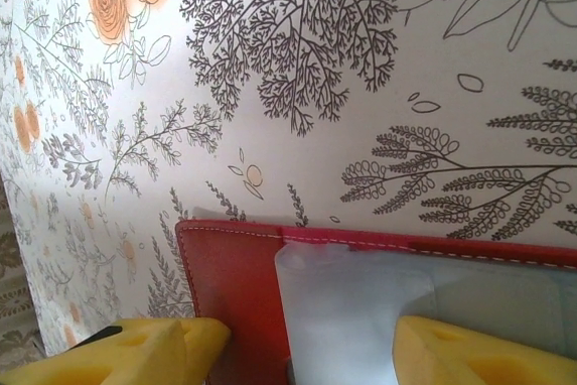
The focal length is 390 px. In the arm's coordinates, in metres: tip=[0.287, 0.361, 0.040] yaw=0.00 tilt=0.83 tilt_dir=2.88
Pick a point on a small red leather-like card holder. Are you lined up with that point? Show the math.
Small red leather-like card holder: pixel (228, 256)
Where the gripper would land if lowered vertically: (336, 308)
Gap right in the picture ~ -0.050 m
Gap up in the picture ~ 0.000 m
Picture right, in the arm's axes = (cos(yaw), sin(yaw)) = (cos(0.00), sin(0.00)) = (1.000, 0.000)
Picture up, in the arm's axes = (-sin(yaw), cos(yaw)) = (0.000, 1.000)
Move = gap right * picture right + gap up * picture up = -0.050 * (1.000, 0.000) + 0.000 * (0.000, 1.000) = (-0.050, 0.000) m
Goal = tip + move = (0.287, 0.361) + (-0.050, 0.000) = (0.237, 0.361) m
Distance to move = sqrt((-0.050)**2 + 0.000**2) = 0.050 m
Lined up (within 0.02 m)? 0.050 >= 0.02, so no
